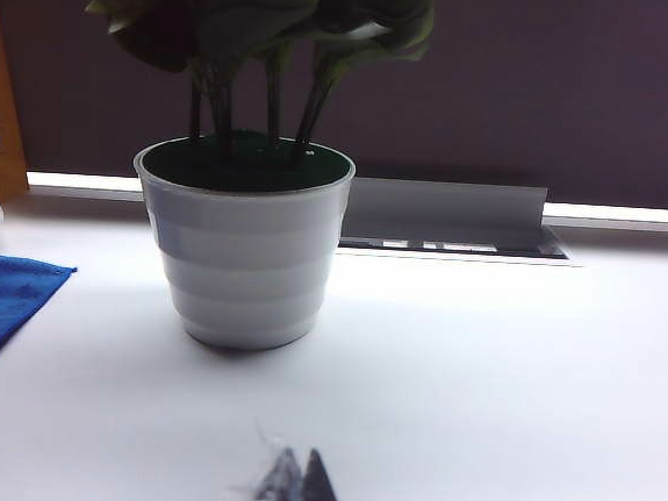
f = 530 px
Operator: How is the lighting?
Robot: bright and overexposed on the white surface, dark behind
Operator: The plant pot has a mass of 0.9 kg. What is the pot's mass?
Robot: 0.9 kg
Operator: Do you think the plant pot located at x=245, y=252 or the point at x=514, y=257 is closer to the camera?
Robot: The plant pot located at x=245, y=252
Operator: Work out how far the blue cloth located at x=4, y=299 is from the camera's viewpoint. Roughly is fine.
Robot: 444 mm
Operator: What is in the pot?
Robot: a leafy green plant
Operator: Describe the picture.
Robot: A leafy plant in a white ridged pot stands on a white surface, with a blue cloth at the left edge and a dark panel behind.
